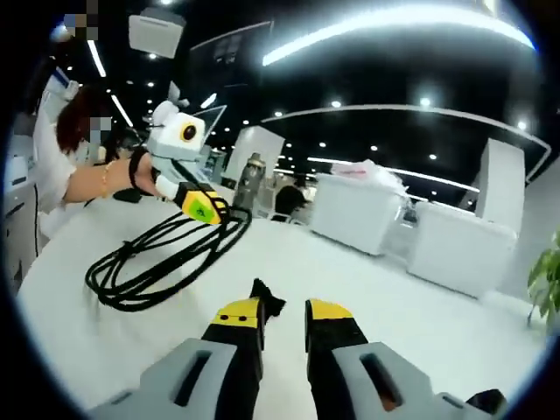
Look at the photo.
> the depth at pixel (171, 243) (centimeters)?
approximately 25.5 cm
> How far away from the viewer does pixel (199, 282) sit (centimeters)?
approximately 18.9 cm
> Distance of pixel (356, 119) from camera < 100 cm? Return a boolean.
false
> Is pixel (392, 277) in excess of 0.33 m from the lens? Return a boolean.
true
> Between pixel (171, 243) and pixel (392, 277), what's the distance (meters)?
approximately 0.519 m
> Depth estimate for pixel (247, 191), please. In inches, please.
approximately 23.9 in
